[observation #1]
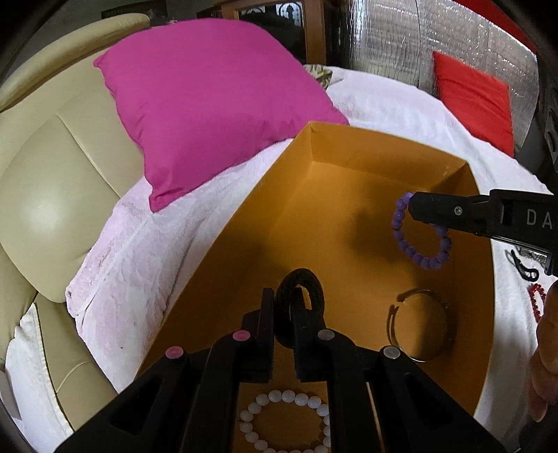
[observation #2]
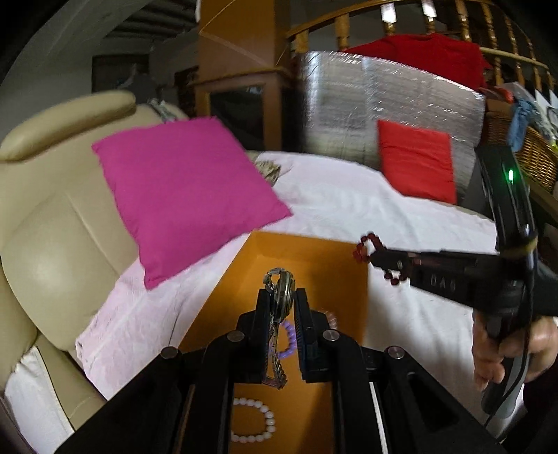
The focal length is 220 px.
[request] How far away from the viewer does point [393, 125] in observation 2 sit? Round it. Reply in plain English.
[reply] The camera is 80 cm from point [393, 125] in observation 2.
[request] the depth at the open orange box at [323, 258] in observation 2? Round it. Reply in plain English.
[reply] The camera is 36 cm from the open orange box at [323, 258] in observation 2.
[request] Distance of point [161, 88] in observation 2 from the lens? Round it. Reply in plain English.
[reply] Close to 305 cm.
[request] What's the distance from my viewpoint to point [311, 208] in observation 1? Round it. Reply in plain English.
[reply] That's 22 cm.
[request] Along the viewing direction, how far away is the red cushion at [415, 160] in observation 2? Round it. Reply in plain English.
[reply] 76 cm.
